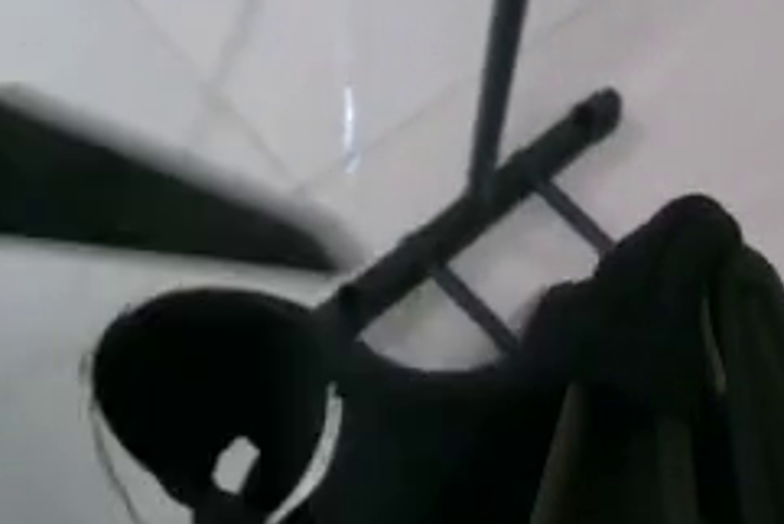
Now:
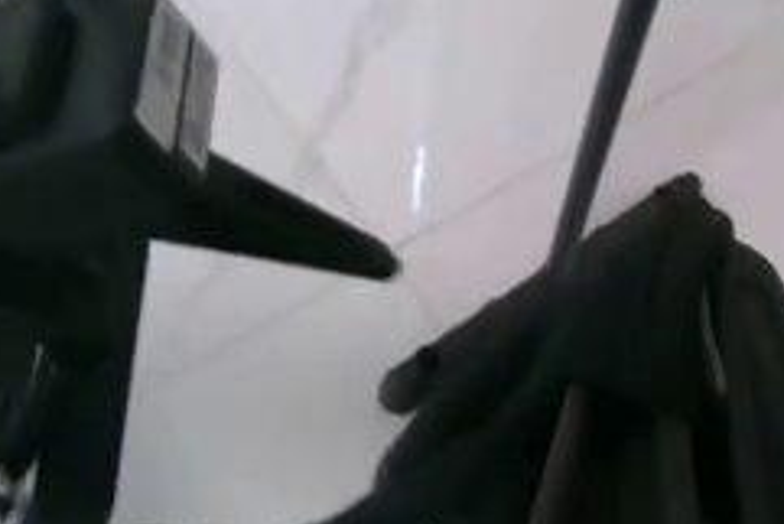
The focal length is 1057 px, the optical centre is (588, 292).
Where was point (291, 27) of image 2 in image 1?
out of view
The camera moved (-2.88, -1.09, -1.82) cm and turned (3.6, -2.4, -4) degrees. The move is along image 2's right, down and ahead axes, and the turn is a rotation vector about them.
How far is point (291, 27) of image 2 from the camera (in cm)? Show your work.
Same point in image 1: out of view, so can't triangulate
Estimated depth: about 117.2 cm
